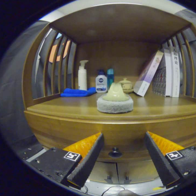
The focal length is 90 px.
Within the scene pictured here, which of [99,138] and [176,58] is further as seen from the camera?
[176,58]

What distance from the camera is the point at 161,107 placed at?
163 mm

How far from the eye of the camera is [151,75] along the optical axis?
0.292 metres

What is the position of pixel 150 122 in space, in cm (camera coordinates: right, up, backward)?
(8.4, -4.7, -12.4)

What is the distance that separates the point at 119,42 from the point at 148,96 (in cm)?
41.2

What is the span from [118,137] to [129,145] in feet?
0.099

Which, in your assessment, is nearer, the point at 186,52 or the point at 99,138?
the point at 99,138

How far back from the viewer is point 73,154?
0.075m

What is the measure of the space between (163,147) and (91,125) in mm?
117

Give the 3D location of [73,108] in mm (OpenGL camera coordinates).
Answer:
(-59, -28, -208)

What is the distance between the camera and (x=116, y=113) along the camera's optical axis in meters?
0.162

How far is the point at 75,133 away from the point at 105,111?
7.8 centimetres

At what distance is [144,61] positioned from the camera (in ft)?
1.374

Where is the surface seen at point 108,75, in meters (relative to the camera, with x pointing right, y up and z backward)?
(0.049, 0.136, -0.447)

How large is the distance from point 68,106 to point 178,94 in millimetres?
409

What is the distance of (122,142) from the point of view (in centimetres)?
13.8

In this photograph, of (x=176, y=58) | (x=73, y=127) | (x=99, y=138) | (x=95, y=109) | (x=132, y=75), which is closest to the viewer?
(x=99, y=138)

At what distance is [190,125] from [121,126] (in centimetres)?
15.6

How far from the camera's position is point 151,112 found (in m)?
0.147

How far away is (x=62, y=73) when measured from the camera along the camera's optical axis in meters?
0.452

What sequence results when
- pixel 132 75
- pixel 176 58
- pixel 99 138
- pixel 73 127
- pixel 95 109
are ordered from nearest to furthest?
1. pixel 99 138
2. pixel 73 127
3. pixel 95 109
4. pixel 176 58
5. pixel 132 75

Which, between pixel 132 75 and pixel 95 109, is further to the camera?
pixel 132 75

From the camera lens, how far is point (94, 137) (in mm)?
134
